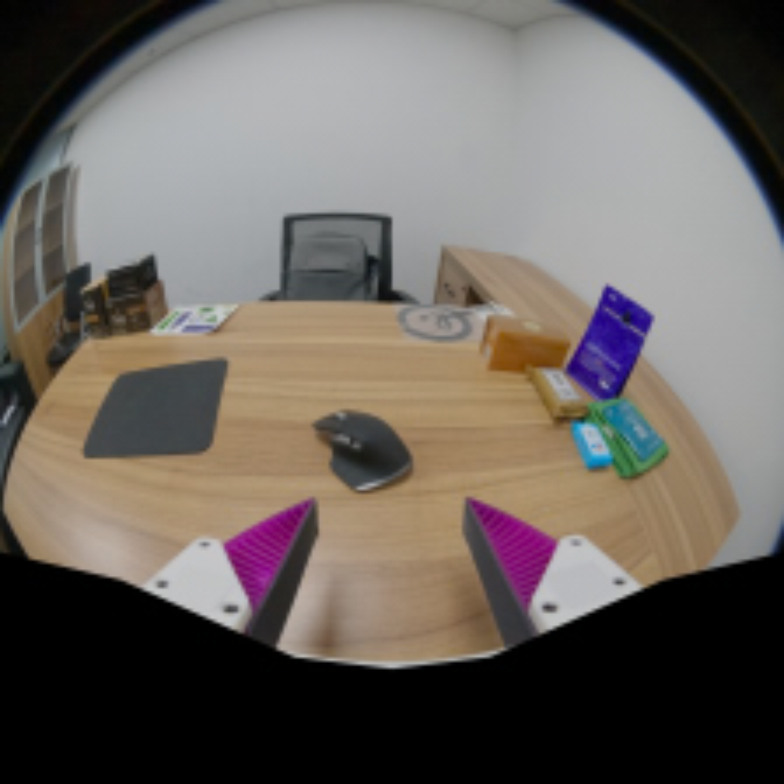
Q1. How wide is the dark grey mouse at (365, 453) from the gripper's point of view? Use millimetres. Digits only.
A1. 78

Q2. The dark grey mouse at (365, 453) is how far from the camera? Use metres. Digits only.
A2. 0.314

